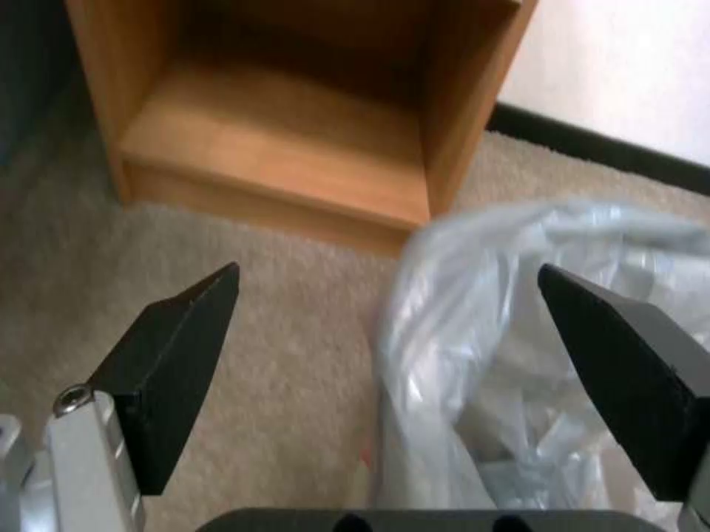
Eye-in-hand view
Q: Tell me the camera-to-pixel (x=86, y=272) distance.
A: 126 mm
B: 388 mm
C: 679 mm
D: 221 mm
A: B
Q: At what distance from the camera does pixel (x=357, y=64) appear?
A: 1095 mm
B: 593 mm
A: B
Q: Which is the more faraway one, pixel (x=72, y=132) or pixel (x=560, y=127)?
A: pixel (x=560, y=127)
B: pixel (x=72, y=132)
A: A
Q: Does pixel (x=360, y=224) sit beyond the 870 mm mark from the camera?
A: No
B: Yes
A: A
